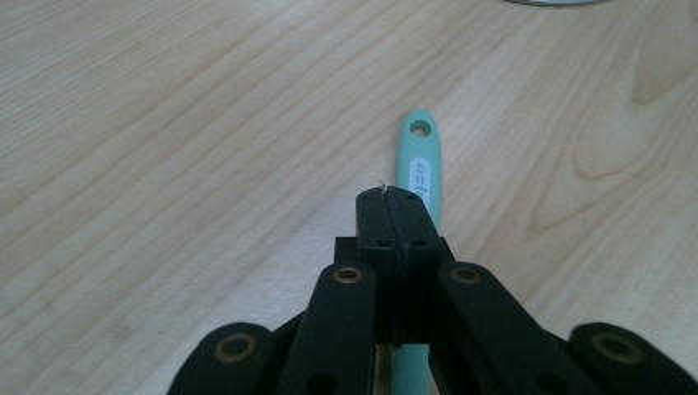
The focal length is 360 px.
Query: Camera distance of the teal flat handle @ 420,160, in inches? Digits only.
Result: 5
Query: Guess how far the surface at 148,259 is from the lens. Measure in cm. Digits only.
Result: 11
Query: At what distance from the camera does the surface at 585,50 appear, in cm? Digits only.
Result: 15
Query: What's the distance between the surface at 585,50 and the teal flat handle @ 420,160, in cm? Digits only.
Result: 9
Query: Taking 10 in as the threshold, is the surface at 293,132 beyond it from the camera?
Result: no
